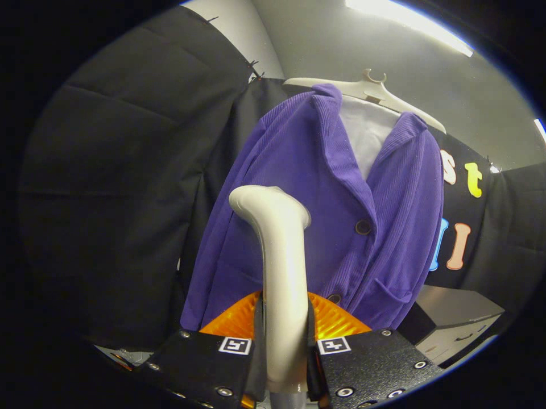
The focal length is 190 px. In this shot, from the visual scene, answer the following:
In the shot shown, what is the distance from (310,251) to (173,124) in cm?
74.7

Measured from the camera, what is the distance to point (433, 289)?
364 mm

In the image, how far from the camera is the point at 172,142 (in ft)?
2.12

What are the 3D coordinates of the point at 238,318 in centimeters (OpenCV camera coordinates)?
(-2.2, 7.7, 8.9)

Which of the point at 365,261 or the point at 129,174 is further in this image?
the point at 129,174

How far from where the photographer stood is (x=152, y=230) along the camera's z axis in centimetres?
63.0

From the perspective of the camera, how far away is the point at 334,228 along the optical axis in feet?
0.79

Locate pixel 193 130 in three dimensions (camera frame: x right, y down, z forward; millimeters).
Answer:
(-363, -386, 730)

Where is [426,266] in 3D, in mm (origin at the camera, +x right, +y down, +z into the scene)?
(265, 121, 223)

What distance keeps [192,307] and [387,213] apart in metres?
0.38

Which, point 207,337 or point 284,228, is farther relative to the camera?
point 284,228

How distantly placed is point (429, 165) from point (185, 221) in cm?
84.7

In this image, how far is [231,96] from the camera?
90.0 centimetres

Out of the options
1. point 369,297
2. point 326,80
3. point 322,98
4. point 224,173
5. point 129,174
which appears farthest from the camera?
point 224,173

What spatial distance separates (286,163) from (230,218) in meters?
0.13

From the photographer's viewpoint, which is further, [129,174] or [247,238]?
[129,174]

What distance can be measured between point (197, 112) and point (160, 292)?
3.236ft

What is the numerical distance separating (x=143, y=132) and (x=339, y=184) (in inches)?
27.24

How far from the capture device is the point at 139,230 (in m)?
0.59

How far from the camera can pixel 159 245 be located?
26.18 inches

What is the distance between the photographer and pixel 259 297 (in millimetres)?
115

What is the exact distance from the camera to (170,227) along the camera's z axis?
2.274 ft

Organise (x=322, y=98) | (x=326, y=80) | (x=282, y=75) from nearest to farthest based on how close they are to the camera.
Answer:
(x=322, y=98) < (x=326, y=80) < (x=282, y=75)
